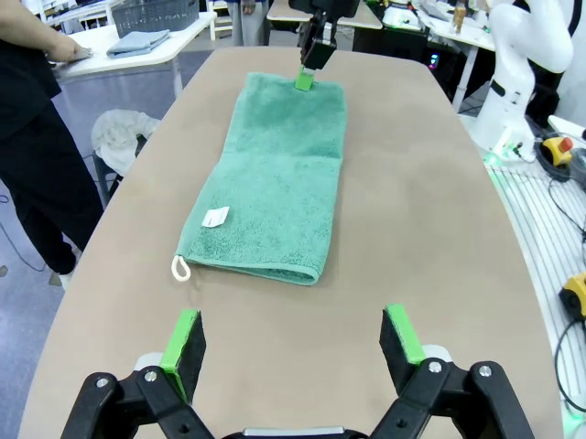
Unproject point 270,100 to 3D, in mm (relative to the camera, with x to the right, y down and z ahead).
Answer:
(-32, -196, 491)

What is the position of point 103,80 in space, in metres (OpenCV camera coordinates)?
(-1.872, -1.456, 2.722)

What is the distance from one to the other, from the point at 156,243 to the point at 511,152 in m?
0.848

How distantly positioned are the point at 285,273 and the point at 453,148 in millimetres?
402

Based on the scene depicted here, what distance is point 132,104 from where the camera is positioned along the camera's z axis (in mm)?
2343

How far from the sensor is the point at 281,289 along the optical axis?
35.6cm

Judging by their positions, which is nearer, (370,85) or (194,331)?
(194,331)

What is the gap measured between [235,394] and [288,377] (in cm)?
5.3

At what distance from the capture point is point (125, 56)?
0.843 metres

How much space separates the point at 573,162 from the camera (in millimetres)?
771

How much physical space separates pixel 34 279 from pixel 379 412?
1726 millimetres

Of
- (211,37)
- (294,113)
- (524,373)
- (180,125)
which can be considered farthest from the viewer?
(211,37)

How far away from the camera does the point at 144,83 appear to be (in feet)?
8.506

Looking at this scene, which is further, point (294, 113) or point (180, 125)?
point (180, 125)

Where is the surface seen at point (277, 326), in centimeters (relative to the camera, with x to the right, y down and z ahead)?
(-1.3, 10.3, 32.8)

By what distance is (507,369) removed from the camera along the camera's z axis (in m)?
0.290

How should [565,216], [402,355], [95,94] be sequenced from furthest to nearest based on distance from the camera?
[95,94] → [565,216] → [402,355]

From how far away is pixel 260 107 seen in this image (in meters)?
0.498

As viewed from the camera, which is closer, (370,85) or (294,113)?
(294,113)

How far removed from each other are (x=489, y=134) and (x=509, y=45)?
0.251 metres

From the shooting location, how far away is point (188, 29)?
1.023m

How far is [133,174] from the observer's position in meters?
0.479

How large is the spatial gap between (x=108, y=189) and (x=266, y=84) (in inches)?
49.83
